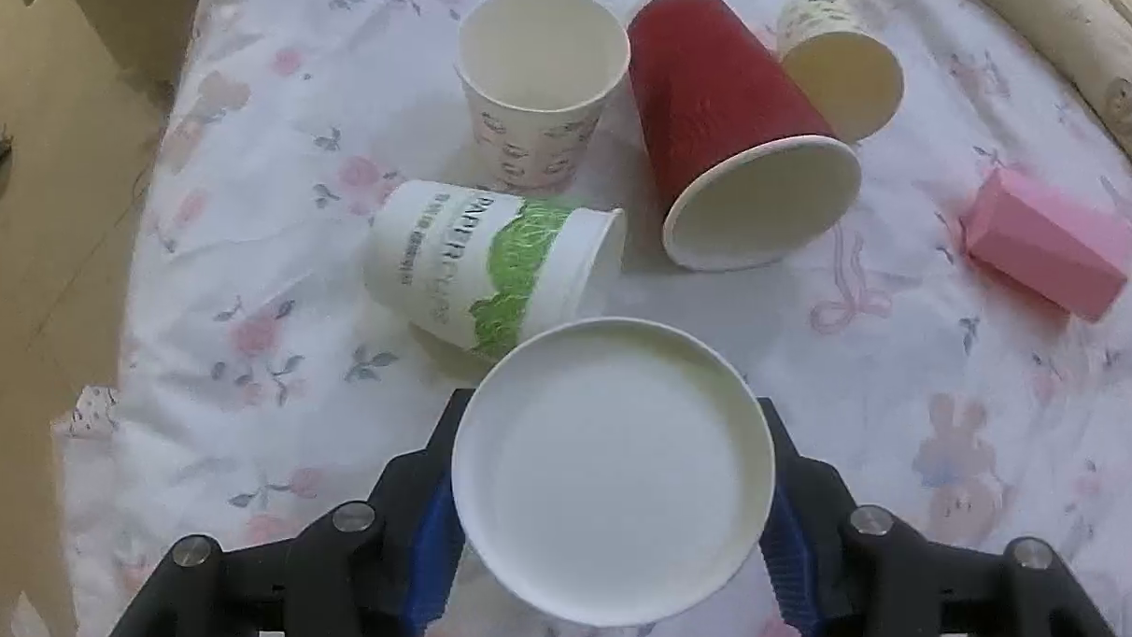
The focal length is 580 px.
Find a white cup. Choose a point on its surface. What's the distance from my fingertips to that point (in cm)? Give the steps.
Where the fingertips would meet: at (609, 414), depth ≈ 13.1 cm
White cup: at (485, 268), depth ≈ 18.2 cm
Forward = object depth − fingertip depth = 18.2 − 13.1 = 5.1 cm
Right of the fingertips ≈ -4.0 cm
Down from the fingertips ≈ -3.3 cm
Straight-line distance = √(forward² + right² + down²) = √(5.1² + (-4.0)² + (-3.3)²) = 7.3 cm
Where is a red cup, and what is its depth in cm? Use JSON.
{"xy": [755, 176], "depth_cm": 20.6}
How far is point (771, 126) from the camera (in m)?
0.20
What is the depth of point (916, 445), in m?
0.23
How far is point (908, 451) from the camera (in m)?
0.23
